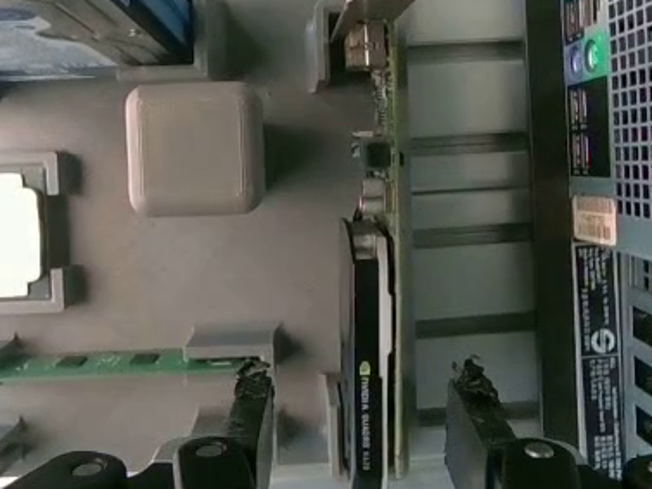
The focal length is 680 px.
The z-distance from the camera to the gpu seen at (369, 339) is 21.8cm.
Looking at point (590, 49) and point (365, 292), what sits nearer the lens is point (365, 292).
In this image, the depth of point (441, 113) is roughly 29.0cm.
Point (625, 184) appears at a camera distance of 23.1cm.
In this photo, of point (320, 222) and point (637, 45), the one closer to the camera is point (637, 45).
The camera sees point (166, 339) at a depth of 29.2cm.
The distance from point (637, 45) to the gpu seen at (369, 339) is 12.8cm.
